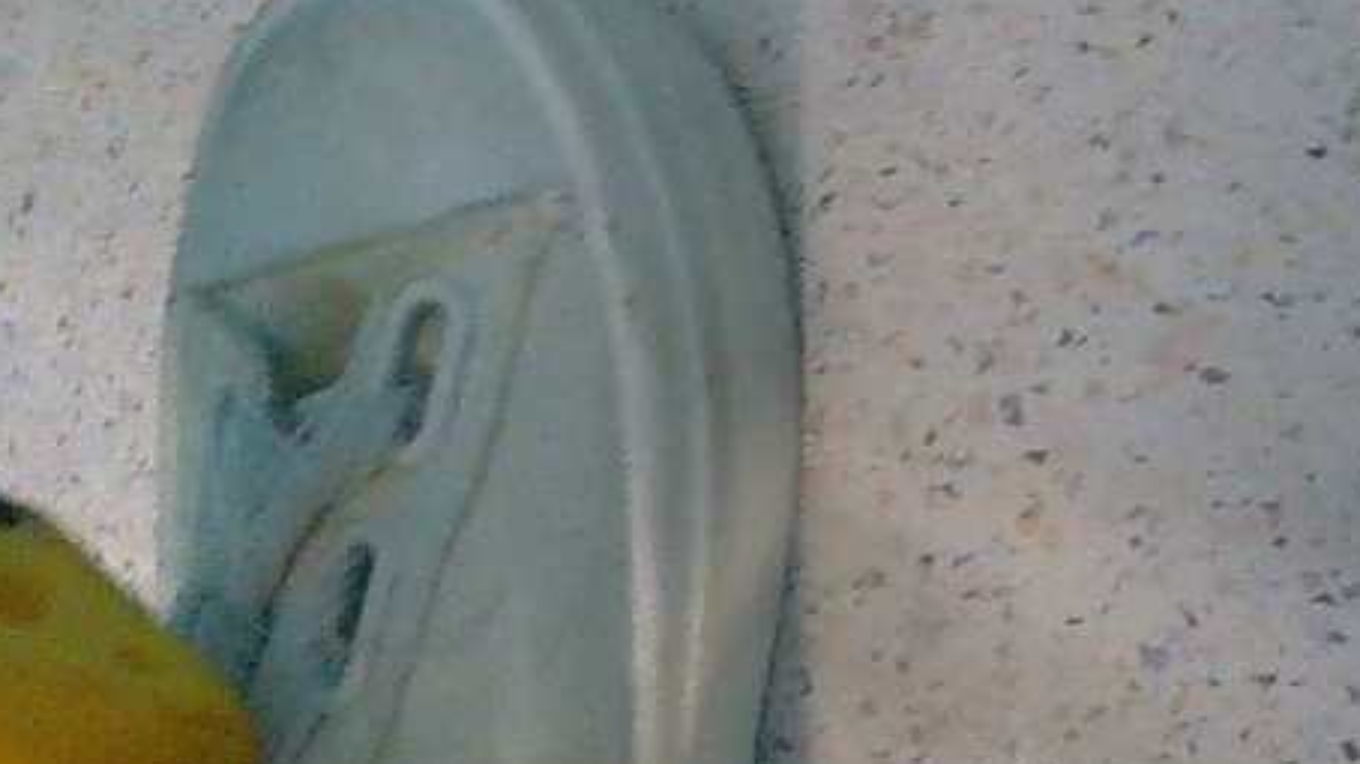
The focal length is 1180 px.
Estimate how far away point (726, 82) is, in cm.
18.9
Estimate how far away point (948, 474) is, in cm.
17.4
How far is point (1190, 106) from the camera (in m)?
0.162
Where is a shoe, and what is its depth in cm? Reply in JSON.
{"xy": [477, 367], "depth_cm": 14.2}
